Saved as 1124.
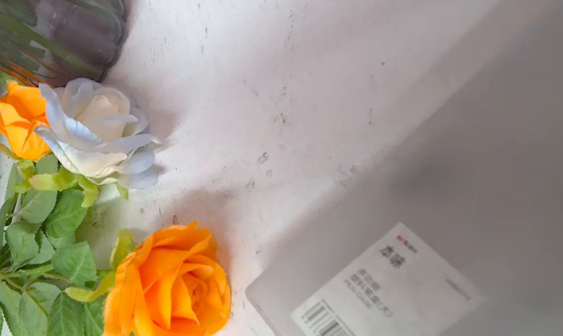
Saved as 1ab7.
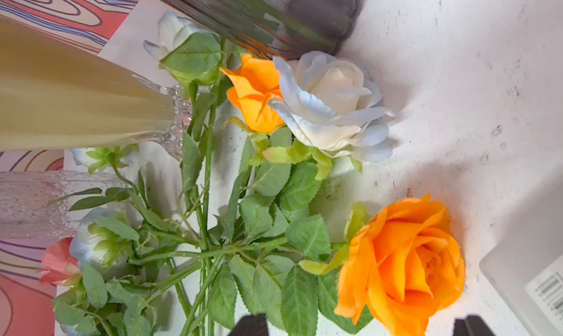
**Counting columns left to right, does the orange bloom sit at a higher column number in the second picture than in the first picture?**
yes

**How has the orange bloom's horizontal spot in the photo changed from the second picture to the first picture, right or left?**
left

